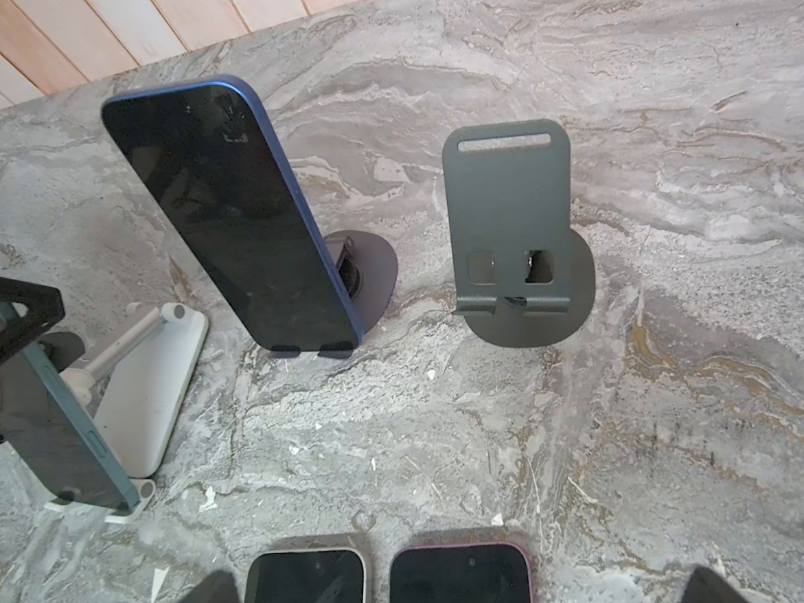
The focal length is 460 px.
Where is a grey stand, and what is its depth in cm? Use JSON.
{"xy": [524, 264], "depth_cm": 22.4}
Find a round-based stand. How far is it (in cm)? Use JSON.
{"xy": [515, 330], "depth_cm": 27.4}
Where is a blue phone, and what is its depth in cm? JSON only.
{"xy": [190, 132], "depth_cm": 18.9}
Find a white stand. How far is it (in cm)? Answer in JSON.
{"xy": [149, 352], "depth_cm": 32.9}
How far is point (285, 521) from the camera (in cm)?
26.5
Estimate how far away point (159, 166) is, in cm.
20.3
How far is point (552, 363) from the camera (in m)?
0.261
